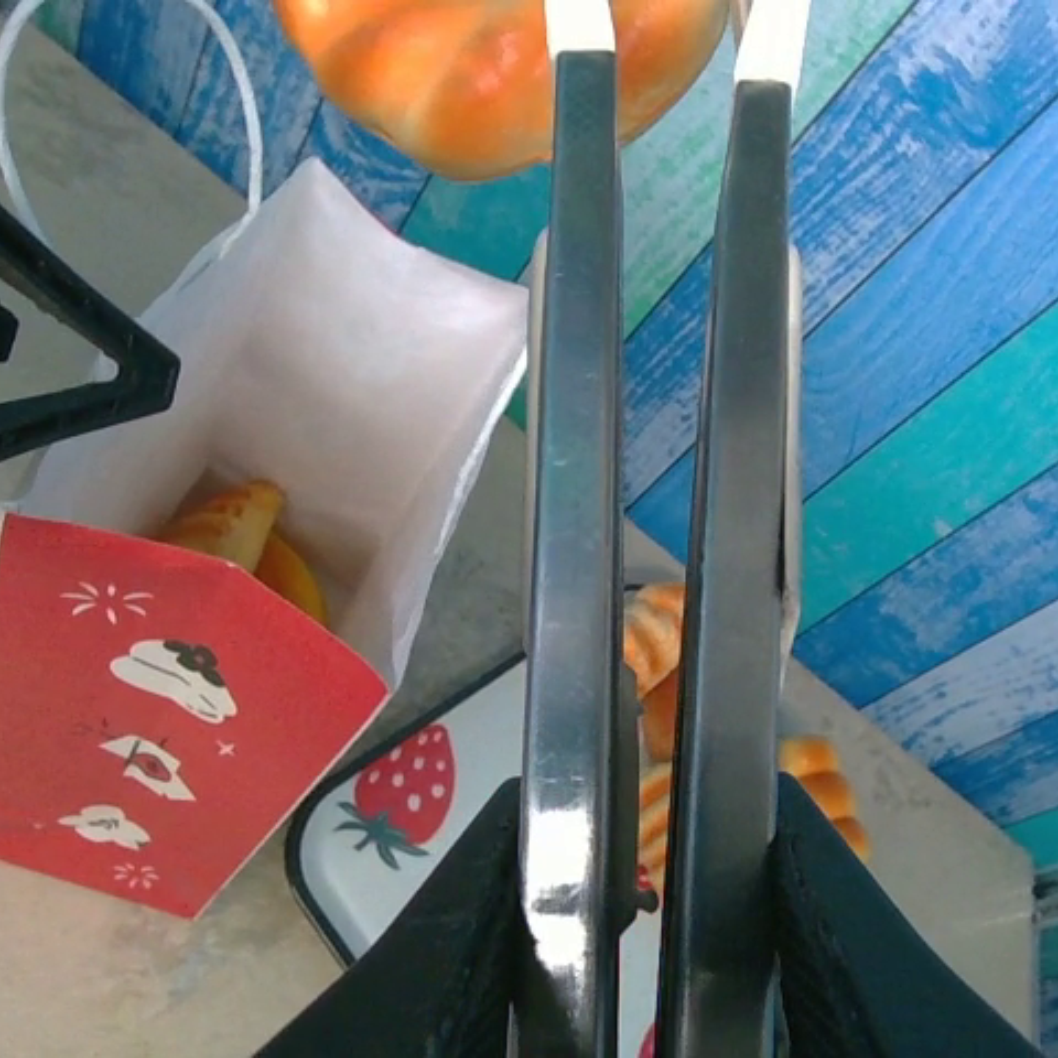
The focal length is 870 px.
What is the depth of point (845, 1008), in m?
0.058
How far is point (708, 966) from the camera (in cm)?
6.0
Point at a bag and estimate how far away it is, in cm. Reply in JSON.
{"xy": [157, 710], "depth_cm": 27.0}
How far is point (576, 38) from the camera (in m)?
0.101
